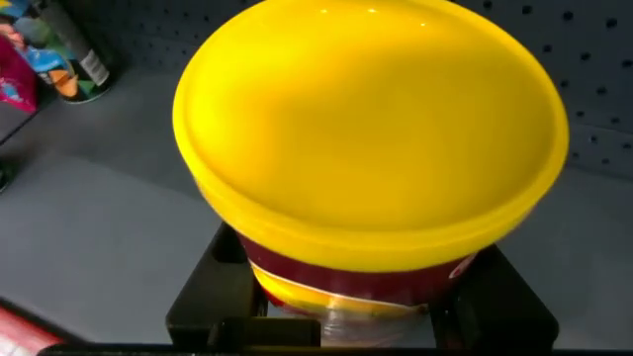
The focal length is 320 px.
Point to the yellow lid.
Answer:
[371, 129]

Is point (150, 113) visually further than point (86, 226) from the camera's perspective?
Yes

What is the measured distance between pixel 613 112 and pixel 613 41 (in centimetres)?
6.4

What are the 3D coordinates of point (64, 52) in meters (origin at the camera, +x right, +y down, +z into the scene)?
(-0.260, -0.132, 0.337)

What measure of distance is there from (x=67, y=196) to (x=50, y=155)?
0.214 ft

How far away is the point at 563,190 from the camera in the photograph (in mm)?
296

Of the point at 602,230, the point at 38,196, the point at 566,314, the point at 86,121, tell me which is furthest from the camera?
the point at 86,121

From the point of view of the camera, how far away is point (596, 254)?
10.38 inches

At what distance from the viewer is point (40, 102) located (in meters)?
0.391

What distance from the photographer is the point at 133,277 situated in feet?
0.874

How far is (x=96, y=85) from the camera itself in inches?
14.93

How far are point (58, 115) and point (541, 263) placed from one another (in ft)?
1.699

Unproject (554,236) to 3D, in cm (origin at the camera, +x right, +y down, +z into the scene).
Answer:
(20.3, 4.8, 27.3)

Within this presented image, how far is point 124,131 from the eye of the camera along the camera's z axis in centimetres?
36.1

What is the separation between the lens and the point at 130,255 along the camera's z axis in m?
0.277

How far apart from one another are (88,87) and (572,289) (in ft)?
1.687

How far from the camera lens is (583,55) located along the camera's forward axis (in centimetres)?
23.6

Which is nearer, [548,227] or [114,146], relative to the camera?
[548,227]
